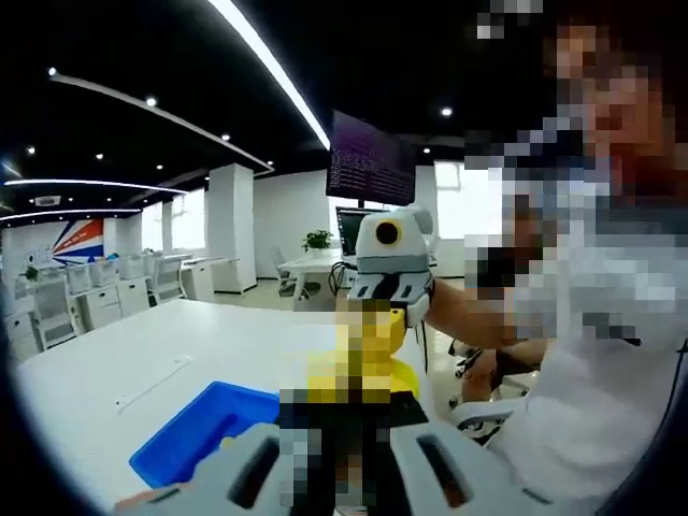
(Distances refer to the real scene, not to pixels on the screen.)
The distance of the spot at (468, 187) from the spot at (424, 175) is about 0.97 m.
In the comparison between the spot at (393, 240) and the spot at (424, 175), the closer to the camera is the spot at (393, 240).
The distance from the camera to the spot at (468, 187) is 4.08 m.
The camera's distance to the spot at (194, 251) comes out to 4.50 m.
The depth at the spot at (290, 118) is 2.81 m.
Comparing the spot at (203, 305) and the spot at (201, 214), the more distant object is the spot at (201, 214).
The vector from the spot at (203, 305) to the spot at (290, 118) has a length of 3.05 m.
